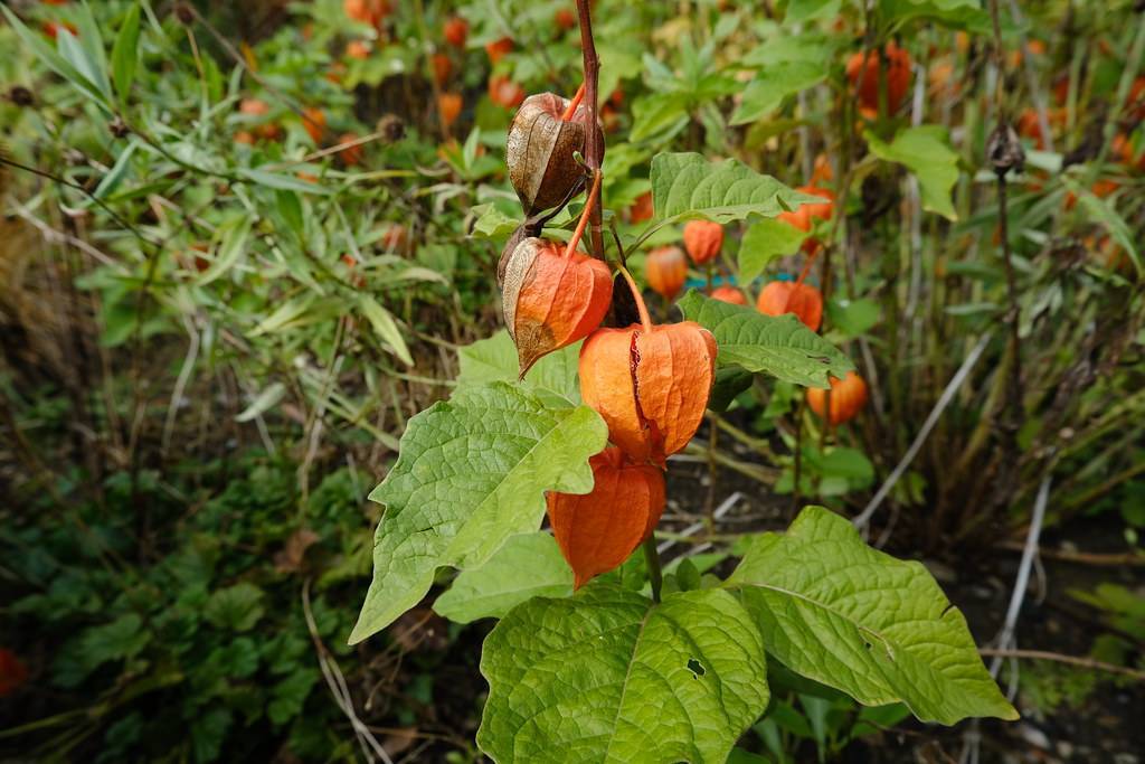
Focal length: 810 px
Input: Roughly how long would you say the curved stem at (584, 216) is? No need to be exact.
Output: 3 centimetres
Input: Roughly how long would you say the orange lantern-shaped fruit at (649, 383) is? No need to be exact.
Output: 6 centimetres
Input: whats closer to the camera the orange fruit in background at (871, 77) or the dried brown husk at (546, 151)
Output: the dried brown husk
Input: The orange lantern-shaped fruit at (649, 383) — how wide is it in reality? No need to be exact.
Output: 4 centimetres
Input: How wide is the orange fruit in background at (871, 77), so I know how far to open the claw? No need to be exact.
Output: 5 centimetres
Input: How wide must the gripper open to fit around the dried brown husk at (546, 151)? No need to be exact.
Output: 3 centimetres
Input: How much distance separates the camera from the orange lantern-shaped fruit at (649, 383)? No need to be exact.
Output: 26 centimetres
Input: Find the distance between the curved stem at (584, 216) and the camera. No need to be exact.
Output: 26 centimetres
